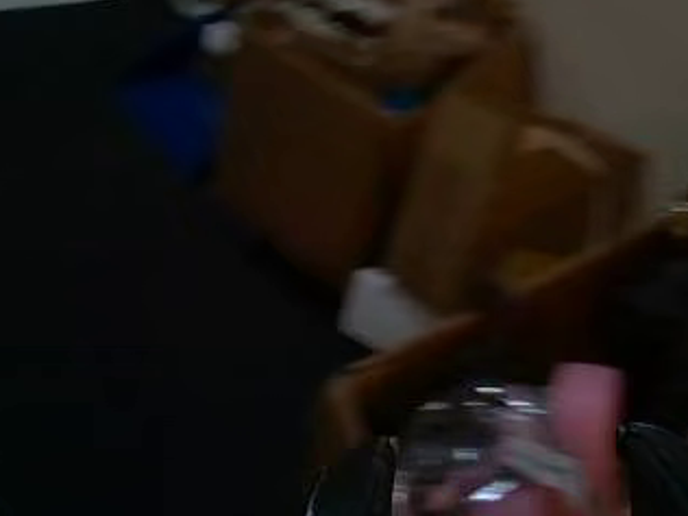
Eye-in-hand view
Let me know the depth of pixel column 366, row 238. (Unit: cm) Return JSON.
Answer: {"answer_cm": 99.5}
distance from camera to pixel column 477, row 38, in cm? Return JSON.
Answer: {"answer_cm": 97.4}
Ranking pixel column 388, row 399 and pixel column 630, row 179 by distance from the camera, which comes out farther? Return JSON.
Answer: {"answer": "pixel column 630, row 179"}
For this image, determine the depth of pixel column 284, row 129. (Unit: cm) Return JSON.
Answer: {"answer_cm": 103.8}
